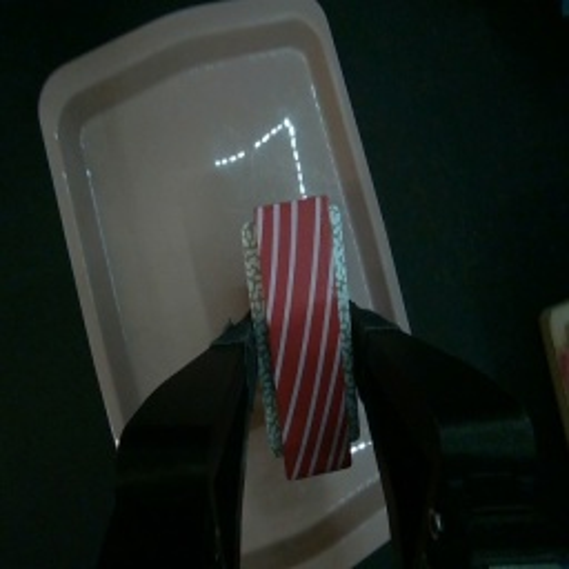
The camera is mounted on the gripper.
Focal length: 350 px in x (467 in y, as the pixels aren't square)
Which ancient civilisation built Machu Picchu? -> Machu Picchu was built by the Inca.
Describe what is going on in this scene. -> A dark two-fingered gripper holds a small block with a red, white-striped top and pale speckled sides. Below it is a shallow, light-coloured tray with rounded corners on a dark surface. The scene is dimly lit, and part of another object shows at the right edge.
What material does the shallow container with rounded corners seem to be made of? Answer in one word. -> Plastic
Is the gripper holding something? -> Yes, it is.
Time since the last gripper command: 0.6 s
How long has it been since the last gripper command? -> It has been 0.6 s since the last gripper command.
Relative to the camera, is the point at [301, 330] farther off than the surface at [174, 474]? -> Yes
